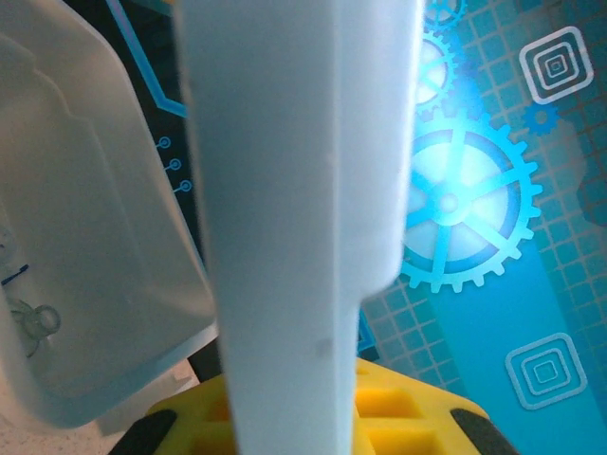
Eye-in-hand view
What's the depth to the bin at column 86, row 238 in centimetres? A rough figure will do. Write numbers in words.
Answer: Thirty-seven centimetres.
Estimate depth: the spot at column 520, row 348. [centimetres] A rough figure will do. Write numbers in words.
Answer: Sixty-one centimetres.
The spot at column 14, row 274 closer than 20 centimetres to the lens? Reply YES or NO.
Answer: NO.
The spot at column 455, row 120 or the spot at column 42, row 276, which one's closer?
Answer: The spot at column 42, row 276.
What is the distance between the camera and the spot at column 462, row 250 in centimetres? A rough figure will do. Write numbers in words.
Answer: Fifty-nine centimetres.
